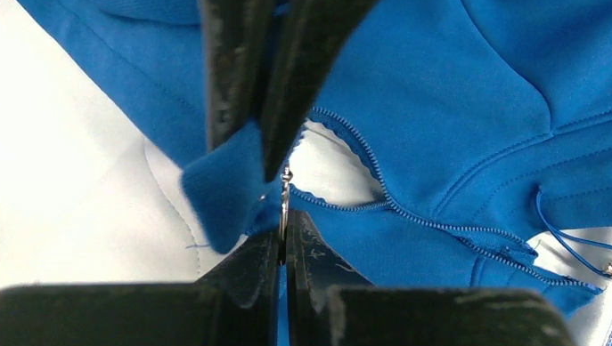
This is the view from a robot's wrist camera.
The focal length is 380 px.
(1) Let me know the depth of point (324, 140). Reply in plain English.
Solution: Maybe 27.5 cm.
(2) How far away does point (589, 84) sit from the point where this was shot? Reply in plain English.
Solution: 23.0 cm.
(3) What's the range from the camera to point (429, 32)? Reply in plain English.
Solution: Roughly 25.0 cm from the viewpoint.
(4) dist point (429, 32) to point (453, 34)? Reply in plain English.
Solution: That's roughly 1.5 cm.
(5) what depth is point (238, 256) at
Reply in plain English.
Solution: I'd say 9.3 cm.
